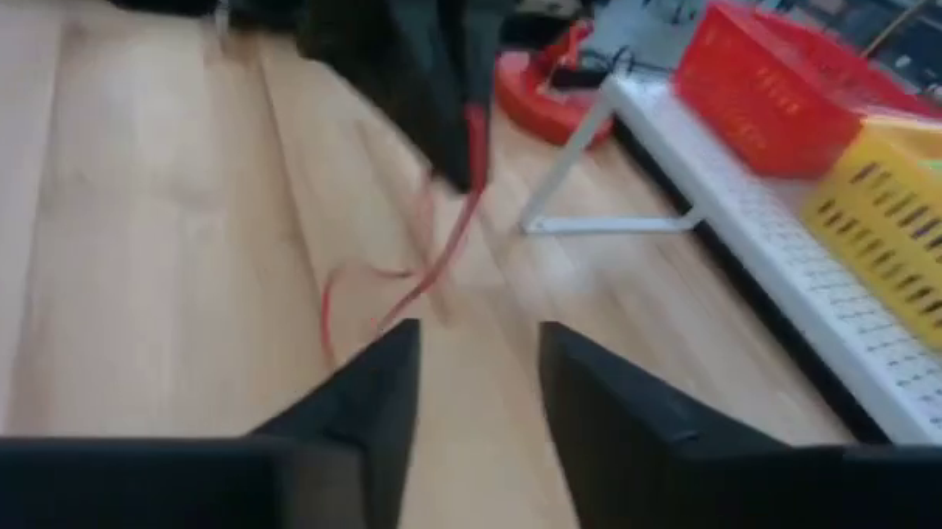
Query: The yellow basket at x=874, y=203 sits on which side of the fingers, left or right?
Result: Right.
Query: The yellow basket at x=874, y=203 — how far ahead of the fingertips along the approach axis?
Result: About 5.4 inches.
